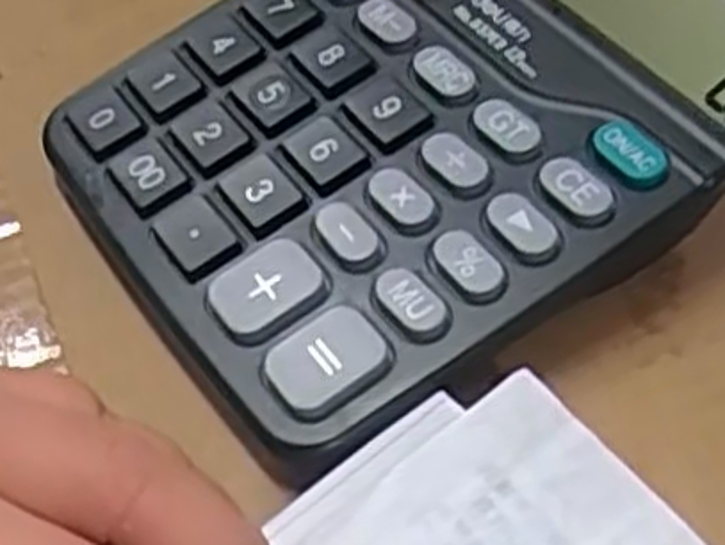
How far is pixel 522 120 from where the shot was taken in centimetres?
26.3

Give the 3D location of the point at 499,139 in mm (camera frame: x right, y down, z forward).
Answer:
(29, -28, 263)

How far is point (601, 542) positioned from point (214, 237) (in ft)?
0.32

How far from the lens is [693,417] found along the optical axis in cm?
24.9

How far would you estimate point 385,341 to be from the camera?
0.781 ft

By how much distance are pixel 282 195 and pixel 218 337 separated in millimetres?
36

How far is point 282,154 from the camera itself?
0.27 meters

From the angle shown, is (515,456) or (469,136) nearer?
(515,456)

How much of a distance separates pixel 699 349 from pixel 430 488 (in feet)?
0.23

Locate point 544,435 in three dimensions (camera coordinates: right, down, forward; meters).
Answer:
(0.033, 0.030, 0.228)

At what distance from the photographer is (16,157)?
291mm

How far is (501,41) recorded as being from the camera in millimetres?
279

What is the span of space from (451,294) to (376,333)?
18 millimetres

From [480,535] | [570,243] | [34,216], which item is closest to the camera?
[480,535]

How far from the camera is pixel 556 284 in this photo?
24.6 centimetres

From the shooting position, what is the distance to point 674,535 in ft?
0.71

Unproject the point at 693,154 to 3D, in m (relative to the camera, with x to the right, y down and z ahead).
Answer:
(0.067, -0.024, 0.255)

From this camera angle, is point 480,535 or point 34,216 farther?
point 34,216

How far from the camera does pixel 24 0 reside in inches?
12.87

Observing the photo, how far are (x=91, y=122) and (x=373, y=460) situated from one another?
10.7 centimetres

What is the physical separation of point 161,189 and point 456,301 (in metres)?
0.07

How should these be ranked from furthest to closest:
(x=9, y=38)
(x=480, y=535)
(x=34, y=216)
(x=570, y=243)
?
(x=9, y=38) → (x=34, y=216) → (x=570, y=243) → (x=480, y=535)

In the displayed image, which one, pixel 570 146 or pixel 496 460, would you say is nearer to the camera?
pixel 496 460
